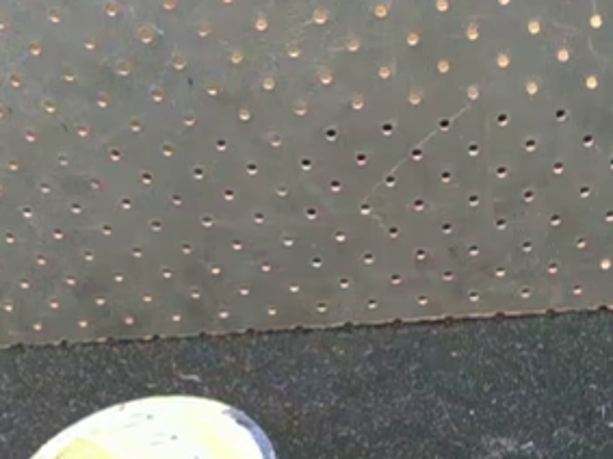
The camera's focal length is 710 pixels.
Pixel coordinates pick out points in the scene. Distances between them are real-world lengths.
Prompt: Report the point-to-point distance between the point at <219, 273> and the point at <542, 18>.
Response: 0.189 meters

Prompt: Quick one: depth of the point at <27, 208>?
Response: 0.352 meters

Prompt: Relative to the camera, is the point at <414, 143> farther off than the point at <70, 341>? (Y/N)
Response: N

